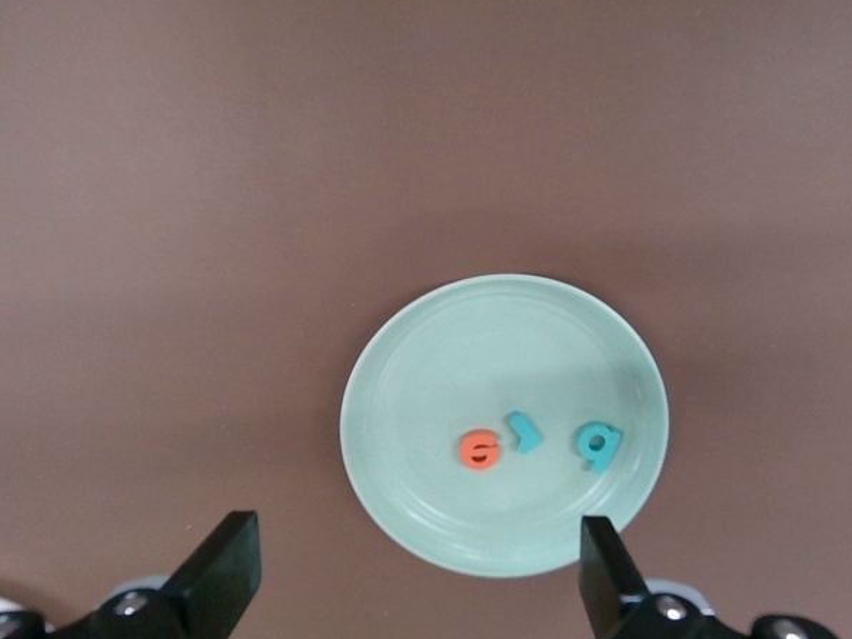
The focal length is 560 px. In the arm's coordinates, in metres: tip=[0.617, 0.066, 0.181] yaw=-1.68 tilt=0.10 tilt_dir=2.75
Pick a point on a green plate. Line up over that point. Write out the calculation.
Green plate: pixel (429, 375)
Spot straight below the gripper: (449, 358)
Gap right in the image ≈ -0.013 m
Gap up in the image ≈ -0.010 m
Image right, in the arm's axes = (cos(yaw), sin(yaw)) = (cos(-1.68), sin(-1.68)) = (-0.109, -0.994)
Image up, in the arm's axes = (-sin(yaw), cos(yaw)) = (0.994, -0.109)
Move = gap right · image right + gap up · image up = -0.013 · (-0.109, -0.994) + (-0.010) · (0.994, -0.109) = (-0.009, 0.014) m
Target = tip + move = (0.617, 0.066) + (-0.009, 0.014) = (0.608, 0.080) m
Length of the move = √((-0.009)² + 0.014²) = 0.017 m
Lined up before the move (within 0.02 m)? 0.017 < 0.02, so yes
